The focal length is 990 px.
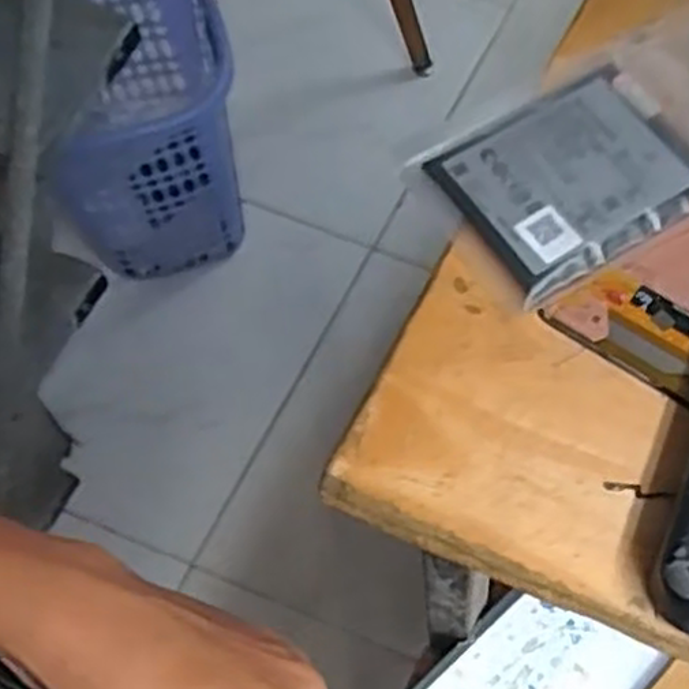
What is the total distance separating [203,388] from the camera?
158.9 cm

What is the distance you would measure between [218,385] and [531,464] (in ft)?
4.348

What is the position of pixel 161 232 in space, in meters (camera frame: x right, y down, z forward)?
(-0.260, -0.157, 1.555)

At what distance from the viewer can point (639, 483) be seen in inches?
11.14

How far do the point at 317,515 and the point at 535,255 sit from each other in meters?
1.298

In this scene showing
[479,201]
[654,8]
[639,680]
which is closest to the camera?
[479,201]

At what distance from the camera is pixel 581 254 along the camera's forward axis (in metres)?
0.318

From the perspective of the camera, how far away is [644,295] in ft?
1.021

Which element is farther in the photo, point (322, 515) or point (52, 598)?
point (322, 515)

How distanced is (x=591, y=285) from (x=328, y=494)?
106 millimetres

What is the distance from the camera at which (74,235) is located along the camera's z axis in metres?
1.499

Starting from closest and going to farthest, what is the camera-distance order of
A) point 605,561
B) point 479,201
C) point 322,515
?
point 605,561
point 479,201
point 322,515

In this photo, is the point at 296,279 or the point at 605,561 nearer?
the point at 605,561

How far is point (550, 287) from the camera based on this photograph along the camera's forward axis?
0.312 meters

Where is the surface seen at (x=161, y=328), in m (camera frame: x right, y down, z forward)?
(-0.277, -0.019, 1.627)

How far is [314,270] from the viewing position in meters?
1.645

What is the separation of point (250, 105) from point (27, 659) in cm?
156.8

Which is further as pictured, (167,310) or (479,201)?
(167,310)

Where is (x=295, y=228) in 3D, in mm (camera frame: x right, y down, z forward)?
(-73, -182, 1684)

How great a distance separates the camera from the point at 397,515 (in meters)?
0.289

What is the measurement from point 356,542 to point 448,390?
1315 mm

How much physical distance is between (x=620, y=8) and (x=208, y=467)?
1.266 m

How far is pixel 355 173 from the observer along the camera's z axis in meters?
1.705
